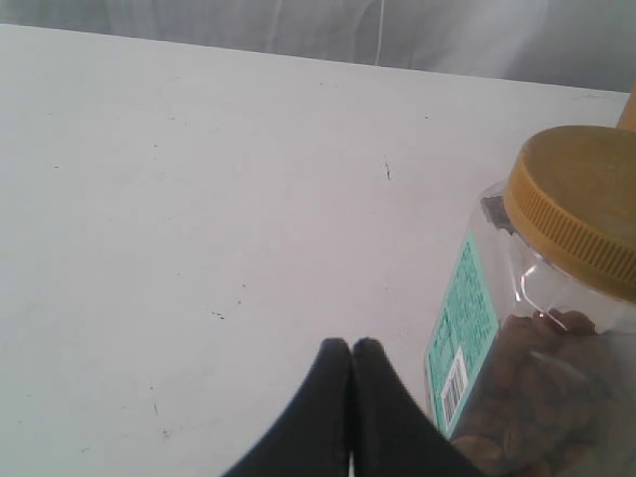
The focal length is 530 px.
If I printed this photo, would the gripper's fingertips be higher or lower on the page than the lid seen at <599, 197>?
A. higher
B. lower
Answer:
B
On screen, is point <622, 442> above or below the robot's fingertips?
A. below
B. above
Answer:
A
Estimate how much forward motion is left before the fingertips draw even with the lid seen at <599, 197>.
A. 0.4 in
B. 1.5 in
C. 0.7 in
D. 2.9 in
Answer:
D
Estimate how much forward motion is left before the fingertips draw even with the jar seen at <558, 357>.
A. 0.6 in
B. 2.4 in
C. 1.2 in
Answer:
B
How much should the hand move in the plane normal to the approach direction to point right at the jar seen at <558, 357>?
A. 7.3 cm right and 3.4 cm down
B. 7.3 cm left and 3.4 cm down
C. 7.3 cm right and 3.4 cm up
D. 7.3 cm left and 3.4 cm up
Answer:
A
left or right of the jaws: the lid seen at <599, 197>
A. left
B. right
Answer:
B
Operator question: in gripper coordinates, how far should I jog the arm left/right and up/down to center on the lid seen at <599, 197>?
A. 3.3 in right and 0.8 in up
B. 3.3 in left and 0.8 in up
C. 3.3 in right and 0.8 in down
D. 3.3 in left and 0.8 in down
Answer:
A
